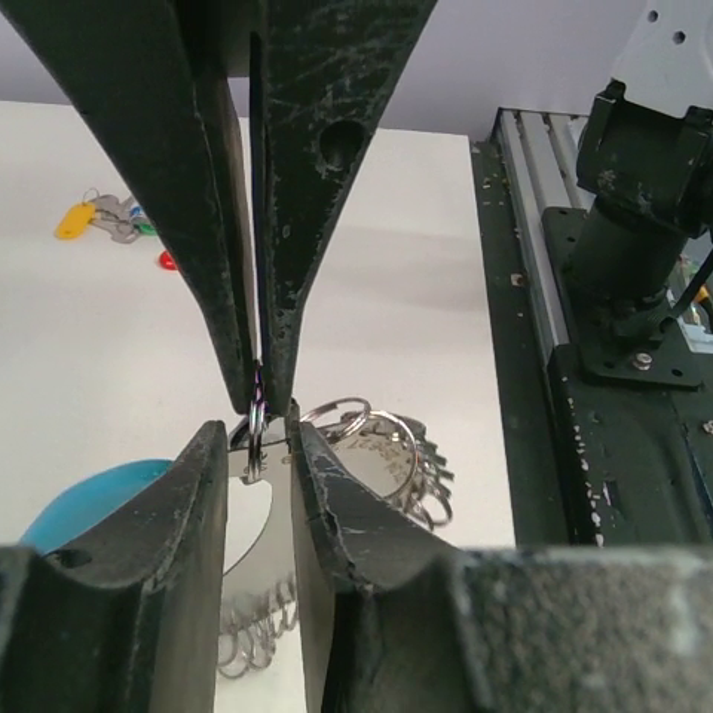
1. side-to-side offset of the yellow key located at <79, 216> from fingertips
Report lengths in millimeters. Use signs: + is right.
-152
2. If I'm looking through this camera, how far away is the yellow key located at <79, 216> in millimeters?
532
